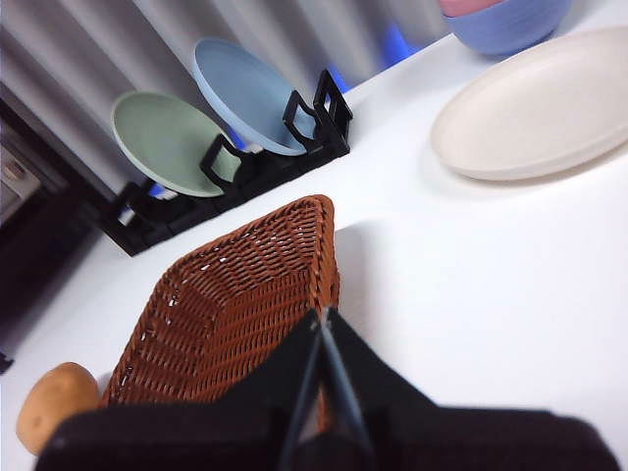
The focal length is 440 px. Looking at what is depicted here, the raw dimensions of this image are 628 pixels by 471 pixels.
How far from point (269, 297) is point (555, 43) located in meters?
0.380

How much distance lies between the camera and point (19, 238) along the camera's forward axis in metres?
0.745

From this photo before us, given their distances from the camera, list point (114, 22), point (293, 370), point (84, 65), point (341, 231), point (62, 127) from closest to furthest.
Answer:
point (293, 370) < point (341, 231) < point (114, 22) < point (84, 65) < point (62, 127)

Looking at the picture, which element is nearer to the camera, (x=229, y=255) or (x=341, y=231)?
(x=229, y=255)

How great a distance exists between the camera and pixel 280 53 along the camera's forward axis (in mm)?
738

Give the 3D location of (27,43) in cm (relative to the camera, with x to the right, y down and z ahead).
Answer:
(-50.3, -32.6, 75.5)

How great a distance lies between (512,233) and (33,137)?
2.878ft

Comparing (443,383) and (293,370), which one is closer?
(293,370)

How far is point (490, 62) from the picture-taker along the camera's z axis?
1.807ft

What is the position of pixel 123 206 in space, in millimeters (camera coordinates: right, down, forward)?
(-324, -45, 724)

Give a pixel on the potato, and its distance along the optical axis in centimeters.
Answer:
(54, 402), 38.8 centimeters

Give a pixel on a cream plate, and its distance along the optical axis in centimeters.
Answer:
[541, 102], 42.2 centimeters

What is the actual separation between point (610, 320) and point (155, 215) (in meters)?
0.639

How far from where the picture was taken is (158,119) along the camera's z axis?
670mm

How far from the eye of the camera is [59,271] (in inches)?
34.51

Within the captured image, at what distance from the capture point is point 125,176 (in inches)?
35.52

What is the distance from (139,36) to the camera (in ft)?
2.457

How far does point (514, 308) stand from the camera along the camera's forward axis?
0.284m

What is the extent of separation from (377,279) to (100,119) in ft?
2.242
